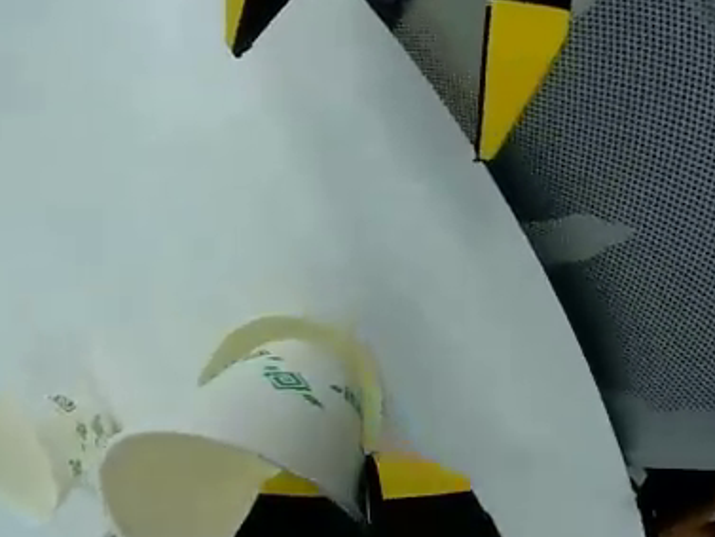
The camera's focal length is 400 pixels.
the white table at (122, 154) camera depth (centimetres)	22.8
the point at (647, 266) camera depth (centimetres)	20.0
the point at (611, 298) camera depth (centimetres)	23.1
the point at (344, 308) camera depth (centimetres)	23.1
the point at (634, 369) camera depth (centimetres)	23.2
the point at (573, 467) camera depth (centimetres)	23.3
